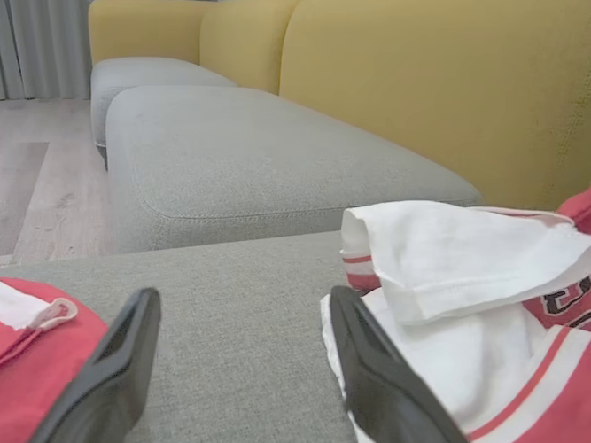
> distance camera point 62,7
Answer in a sentence.
The distance between the lens and point 62,7 is 294.3 cm.
> From this vantage point, how far off is point 204,253? Answer in a sentence.
The estimated depth of point 204,253 from the camera is 35.4 cm.
> What's the length of the vector from point 333,377 to point 62,7? Answer in a sentence.
Between point 333,377 and point 62,7, the distance is 354.2 cm.
